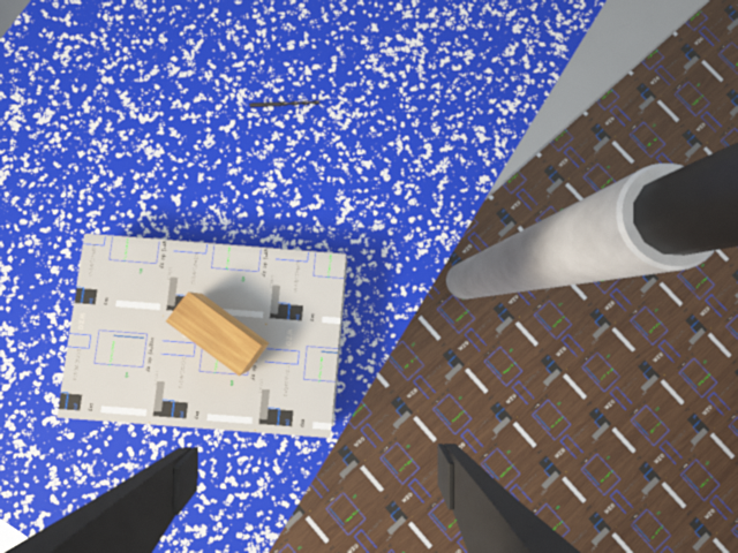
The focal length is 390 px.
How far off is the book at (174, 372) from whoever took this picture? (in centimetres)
28.5 cm
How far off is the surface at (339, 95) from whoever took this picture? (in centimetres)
34.0 cm
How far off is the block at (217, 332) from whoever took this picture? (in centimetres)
26.6 cm
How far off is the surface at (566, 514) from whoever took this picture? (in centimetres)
90.6 cm
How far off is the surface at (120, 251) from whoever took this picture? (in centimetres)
29.3 cm
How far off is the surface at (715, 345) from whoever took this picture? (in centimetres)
95.0 cm
